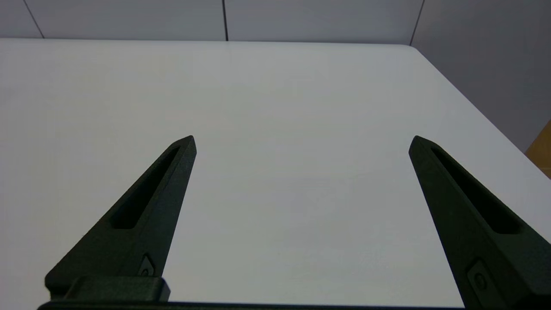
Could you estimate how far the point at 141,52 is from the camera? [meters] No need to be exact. About 0.59 meters
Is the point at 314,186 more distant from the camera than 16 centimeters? Yes
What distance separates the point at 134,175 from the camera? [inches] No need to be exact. About 13 inches
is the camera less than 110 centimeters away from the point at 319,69 Yes
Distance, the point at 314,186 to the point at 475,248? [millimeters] About 229 millimeters
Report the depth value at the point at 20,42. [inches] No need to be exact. About 25 inches
